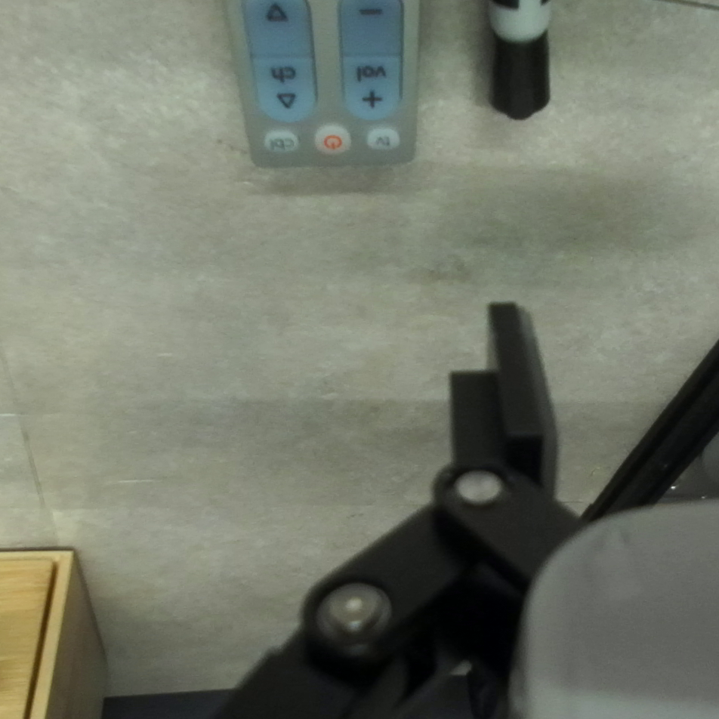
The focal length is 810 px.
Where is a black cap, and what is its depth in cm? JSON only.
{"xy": [520, 57], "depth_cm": 22.1}
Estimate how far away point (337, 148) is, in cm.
23.1
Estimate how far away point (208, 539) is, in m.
0.451
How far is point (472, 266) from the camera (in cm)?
30.6
